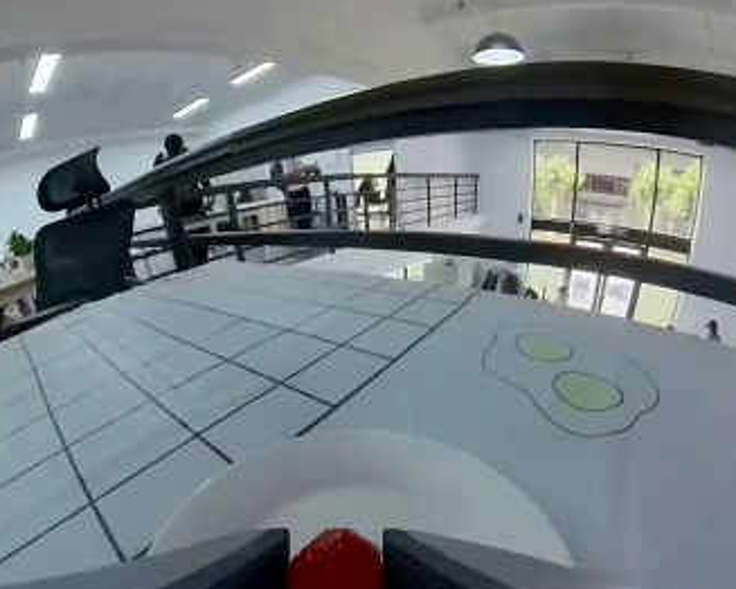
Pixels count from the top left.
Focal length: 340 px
How far apart are the spot at pixel x=55, y=243 and the spot at pixel x=633, y=351 in real space, point to point? Best guess: 1510 millimetres.
Is it the spot at pixel x=372, y=160 or the spot at pixel x=311, y=383 that's closer to the camera? That's the spot at pixel x=311, y=383.
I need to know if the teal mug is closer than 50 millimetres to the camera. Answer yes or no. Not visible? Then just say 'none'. none
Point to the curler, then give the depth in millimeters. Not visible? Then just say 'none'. none
What's the depth of the small red strawberry in this frame? Not visible? Then just say 'none'. Roughly 78 millimetres from the viewpoint.
